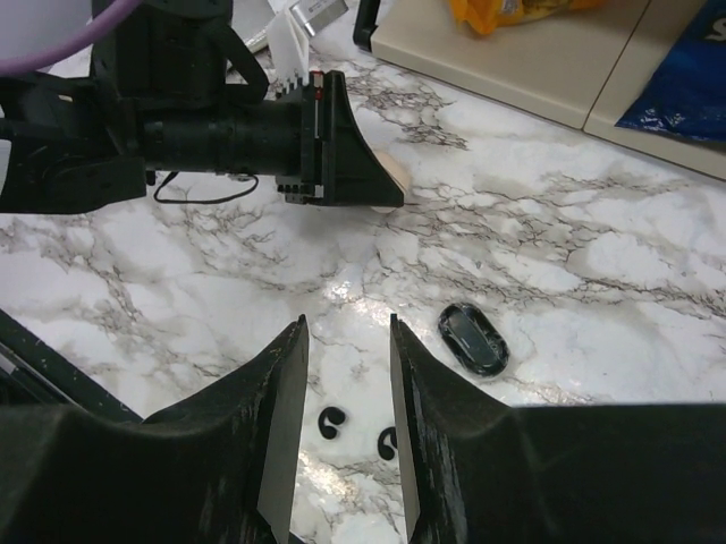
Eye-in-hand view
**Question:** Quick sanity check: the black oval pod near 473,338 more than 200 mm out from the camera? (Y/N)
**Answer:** Y.

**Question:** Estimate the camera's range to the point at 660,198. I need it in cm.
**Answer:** The depth is 38.4 cm.

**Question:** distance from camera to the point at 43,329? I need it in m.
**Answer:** Roughly 0.467 m from the viewpoint.

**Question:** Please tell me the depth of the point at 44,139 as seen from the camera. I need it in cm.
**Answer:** Roughly 23.4 cm.

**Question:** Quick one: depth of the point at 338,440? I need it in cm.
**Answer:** 37.8 cm, roughly.

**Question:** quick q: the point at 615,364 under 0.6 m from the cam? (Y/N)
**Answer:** Y.

